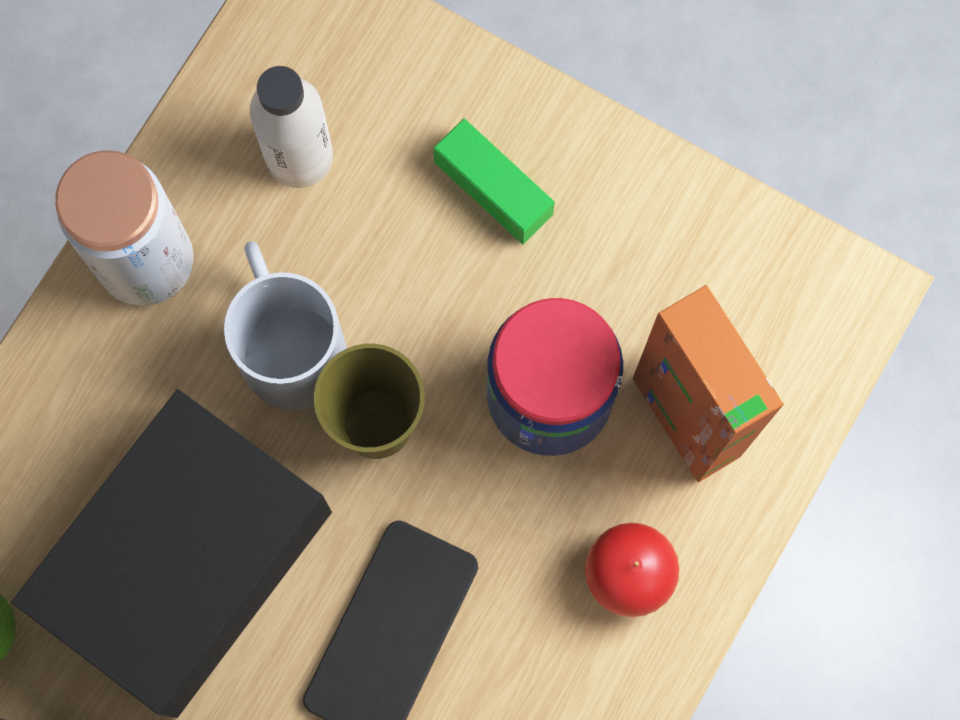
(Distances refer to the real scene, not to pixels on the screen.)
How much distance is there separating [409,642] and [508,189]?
1.056 feet

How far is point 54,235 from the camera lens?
2.300m

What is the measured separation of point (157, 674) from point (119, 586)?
62 millimetres

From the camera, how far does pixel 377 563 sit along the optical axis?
1.295 m

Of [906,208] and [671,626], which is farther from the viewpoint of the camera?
[906,208]

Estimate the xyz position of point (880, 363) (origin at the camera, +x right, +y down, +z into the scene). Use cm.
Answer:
(28.3, 0.2, 133.4)

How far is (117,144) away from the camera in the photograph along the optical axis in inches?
91.56

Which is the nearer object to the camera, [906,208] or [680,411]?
[680,411]

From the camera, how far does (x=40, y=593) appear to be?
1.214 metres

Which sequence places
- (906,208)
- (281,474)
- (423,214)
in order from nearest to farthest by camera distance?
1. (281,474)
2. (423,214)
3. (906,208)

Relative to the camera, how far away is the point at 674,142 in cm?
136.9

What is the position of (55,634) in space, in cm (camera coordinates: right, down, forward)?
(-27.2, 17.6, 120.8)

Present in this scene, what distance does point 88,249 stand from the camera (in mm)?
1212

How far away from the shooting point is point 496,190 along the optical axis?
4.344ft

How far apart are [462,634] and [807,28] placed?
1.296 meters

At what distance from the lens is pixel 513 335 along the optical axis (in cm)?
121.7

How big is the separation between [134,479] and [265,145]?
0.800ft

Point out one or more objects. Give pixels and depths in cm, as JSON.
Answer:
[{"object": "jar", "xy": [124, 227], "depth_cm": 119.7}, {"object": "cup", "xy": [369, 399], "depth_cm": 132.4}]
